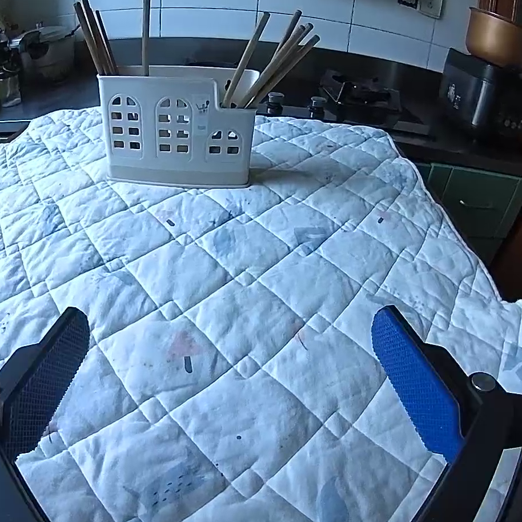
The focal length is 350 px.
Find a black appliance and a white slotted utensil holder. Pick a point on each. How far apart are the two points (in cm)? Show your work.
Black appliance: at (487, 100), depth ≈ 71.2 cm
White slotted utensil holder: at (167, 125), depth ≈ 40.5 cm
Gap in the image plane ≈ 78.6 cm
Depth gap = 71.2 − 40.5 = 30.7 cm
Straight-line distance = √(gap in the image plane² + depth gap²) = √(78.6² + 30.7²) = 84.4 cm
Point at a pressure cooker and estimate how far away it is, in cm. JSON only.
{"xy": [46, 48], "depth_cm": 90.0}
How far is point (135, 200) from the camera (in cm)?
41.5
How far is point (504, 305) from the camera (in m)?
0.270
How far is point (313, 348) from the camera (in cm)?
25.7
